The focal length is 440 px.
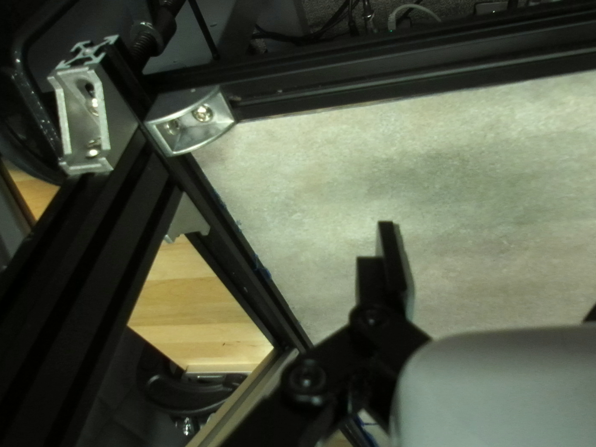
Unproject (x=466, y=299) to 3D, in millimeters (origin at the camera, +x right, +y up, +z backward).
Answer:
(117, -53, -299)

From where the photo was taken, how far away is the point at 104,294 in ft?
0.537

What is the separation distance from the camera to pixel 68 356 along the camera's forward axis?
14.7 cm

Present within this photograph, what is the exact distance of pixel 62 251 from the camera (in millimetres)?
152

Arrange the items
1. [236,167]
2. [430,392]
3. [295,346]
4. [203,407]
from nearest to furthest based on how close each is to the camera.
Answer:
[430,392] < [236,167] < [295,346] < [203,407]

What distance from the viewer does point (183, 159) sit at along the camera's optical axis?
214mm

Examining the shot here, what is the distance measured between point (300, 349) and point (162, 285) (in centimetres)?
11.8

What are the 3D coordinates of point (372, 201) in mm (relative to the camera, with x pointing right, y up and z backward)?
(40, 12, -235)

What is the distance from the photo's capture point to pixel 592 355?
2.79 inches

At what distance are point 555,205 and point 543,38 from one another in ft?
0.314

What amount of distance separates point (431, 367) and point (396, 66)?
0.438ft

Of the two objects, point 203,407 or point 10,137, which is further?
point 203,407

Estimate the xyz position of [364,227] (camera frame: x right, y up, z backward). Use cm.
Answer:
(3.8, -0.3, -25.2)

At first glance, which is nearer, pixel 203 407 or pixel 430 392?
pixel 430 392

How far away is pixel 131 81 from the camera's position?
0.184 m

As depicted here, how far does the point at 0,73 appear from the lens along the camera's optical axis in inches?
7.41

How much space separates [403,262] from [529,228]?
151 mm

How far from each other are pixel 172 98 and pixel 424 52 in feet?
0.344

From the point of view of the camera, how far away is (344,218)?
248mm

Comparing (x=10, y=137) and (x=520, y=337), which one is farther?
(x=10, y=137)

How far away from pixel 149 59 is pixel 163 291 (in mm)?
193

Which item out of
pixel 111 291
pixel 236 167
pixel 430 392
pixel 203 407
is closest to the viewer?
pixel 430 392

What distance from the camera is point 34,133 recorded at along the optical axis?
0.648ft
